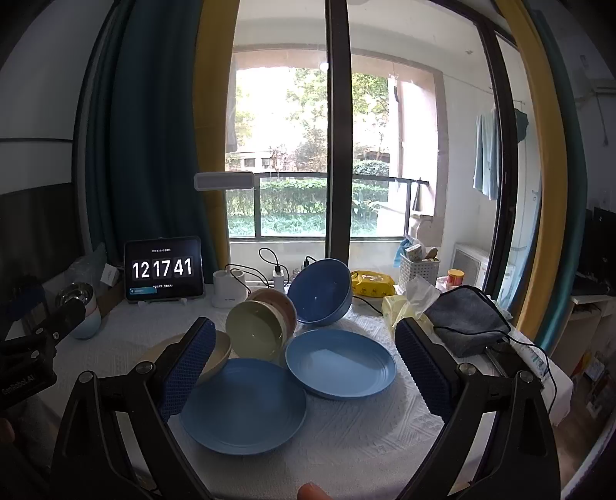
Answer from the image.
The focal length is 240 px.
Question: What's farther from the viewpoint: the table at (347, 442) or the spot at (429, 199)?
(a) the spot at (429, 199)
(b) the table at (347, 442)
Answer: (a) the spot at (429, 199)

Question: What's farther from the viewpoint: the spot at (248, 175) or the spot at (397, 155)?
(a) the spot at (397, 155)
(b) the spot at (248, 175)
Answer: (a) the spot at (397, 155)

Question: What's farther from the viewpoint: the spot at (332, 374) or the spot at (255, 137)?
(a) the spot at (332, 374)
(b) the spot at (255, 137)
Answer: (b) the spot at (255, 137)

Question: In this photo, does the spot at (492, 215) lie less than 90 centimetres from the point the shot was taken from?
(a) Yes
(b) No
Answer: (b) No

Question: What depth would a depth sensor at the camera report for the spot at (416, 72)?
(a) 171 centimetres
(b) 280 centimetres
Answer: (a) 171 centimetres

